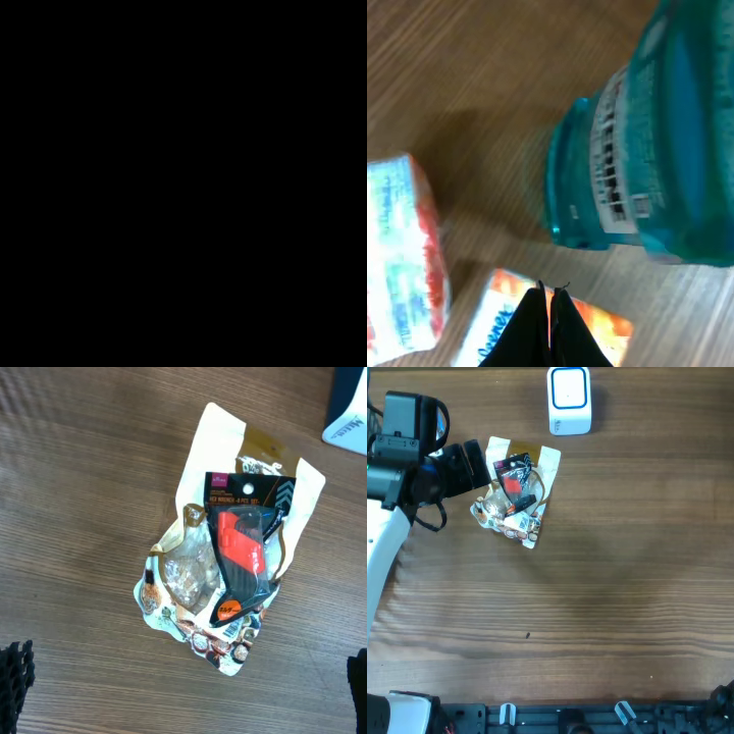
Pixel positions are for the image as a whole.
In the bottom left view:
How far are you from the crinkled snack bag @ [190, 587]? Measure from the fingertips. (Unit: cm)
The straight-line distance between the gripper tips and the crinkled snack bag @ [190, 587] is 19.4 cm.
